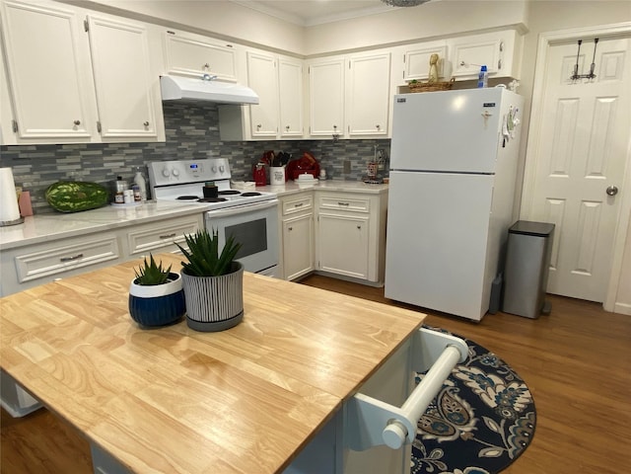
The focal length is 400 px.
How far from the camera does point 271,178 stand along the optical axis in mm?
3951

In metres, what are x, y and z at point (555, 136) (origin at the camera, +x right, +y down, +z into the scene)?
(1.95, -0.81, 3.23)

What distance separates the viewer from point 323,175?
426cm

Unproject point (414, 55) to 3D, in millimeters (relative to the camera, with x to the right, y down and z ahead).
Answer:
(841, -1536, 3377)

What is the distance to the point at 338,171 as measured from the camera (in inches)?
169

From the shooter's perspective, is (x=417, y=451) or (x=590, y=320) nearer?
(x=417, y=451)

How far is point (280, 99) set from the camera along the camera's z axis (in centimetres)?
374

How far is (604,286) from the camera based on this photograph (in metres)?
3.22

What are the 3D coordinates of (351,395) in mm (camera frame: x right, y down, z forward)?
(71, 310, 780)

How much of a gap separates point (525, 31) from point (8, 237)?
371 cm

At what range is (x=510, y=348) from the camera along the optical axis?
8.63 feet

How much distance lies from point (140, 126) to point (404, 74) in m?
2.20

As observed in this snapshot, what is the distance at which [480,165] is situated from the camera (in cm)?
269

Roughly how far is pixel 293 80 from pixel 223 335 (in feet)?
11.1

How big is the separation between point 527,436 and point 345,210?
2.24 m

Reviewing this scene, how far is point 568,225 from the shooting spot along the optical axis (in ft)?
10.8

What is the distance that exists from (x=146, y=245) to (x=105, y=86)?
1.01 m

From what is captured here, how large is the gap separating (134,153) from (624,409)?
340 cm

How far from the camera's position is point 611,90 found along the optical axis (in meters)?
2.97

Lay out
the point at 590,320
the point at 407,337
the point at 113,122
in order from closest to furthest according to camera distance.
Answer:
the point at 407,337 < the point at 113,122 < the point at 590,320

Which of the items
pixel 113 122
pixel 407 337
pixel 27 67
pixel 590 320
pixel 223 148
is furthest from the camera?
pixel 223 148

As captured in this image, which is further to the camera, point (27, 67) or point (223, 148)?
point (223, 148)

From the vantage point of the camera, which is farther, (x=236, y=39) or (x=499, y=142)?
(x=236, y=39)
